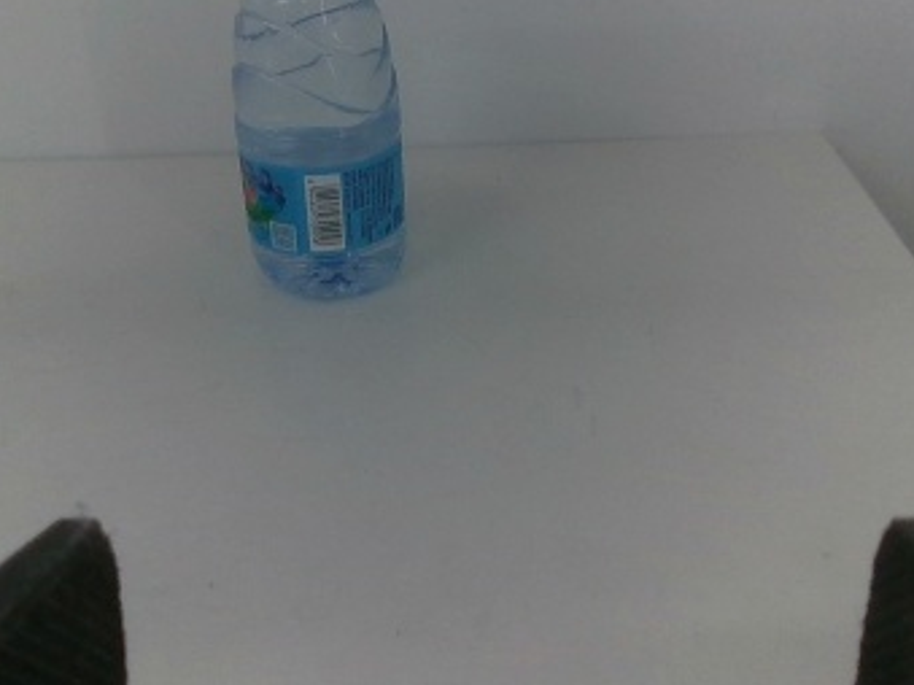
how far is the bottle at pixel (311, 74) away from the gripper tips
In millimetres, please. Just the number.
363
